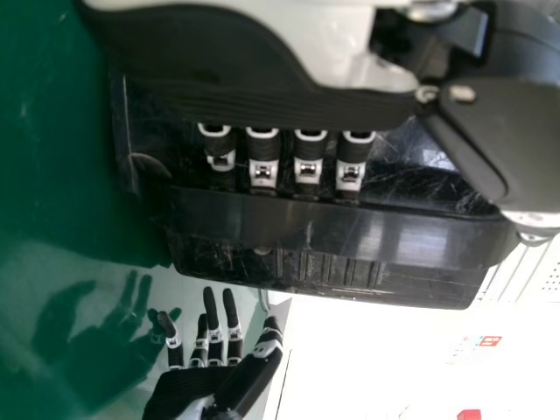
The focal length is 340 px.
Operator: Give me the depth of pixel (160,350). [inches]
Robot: 10.4 inches
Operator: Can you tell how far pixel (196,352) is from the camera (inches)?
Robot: 9.7 inches
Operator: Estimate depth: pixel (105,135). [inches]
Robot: 6.6 inches
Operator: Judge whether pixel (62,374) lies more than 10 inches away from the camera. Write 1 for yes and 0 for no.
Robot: 0
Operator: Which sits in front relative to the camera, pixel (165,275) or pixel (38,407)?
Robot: pixel (38,407)
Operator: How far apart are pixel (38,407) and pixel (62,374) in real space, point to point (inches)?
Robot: 1.0 inches
